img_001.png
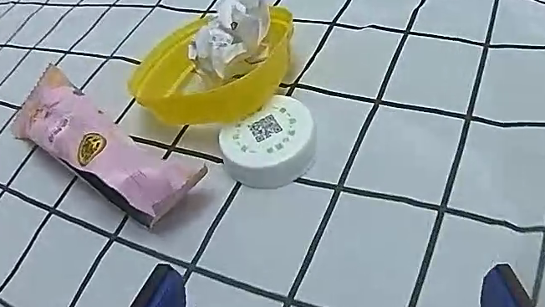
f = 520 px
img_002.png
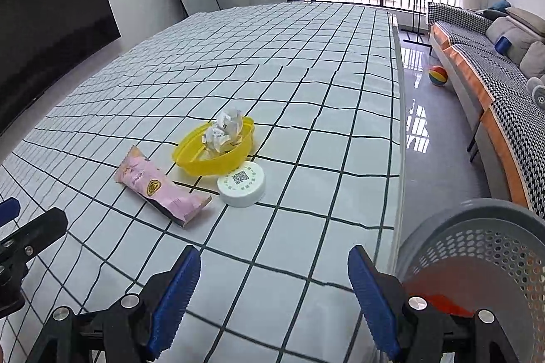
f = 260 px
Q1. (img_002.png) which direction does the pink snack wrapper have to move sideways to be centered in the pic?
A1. right

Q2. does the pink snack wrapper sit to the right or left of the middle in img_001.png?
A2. left

